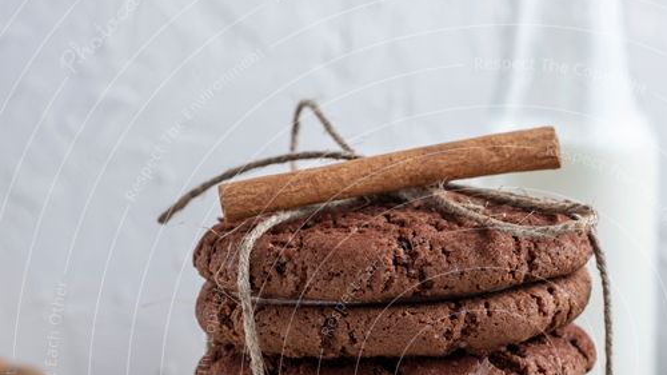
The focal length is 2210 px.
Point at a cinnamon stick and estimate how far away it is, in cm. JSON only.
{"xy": [392, 171], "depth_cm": 46.8}
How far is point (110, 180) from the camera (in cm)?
75.2
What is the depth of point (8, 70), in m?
0.721
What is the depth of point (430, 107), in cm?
76.7
